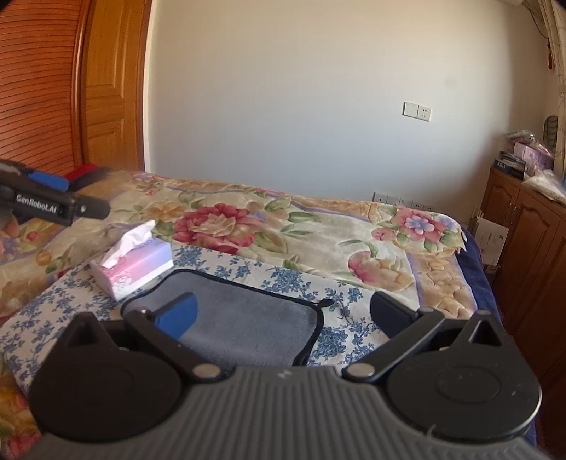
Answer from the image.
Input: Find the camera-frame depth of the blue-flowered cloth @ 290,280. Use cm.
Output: 50.0 cm
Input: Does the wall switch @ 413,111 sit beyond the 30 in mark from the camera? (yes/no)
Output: yes
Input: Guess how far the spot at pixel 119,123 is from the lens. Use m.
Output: 1.468 m
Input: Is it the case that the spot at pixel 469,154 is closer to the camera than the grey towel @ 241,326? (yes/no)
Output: no
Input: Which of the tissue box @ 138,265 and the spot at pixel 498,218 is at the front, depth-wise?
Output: the tissue box @ 138,265
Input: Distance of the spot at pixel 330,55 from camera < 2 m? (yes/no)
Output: yes
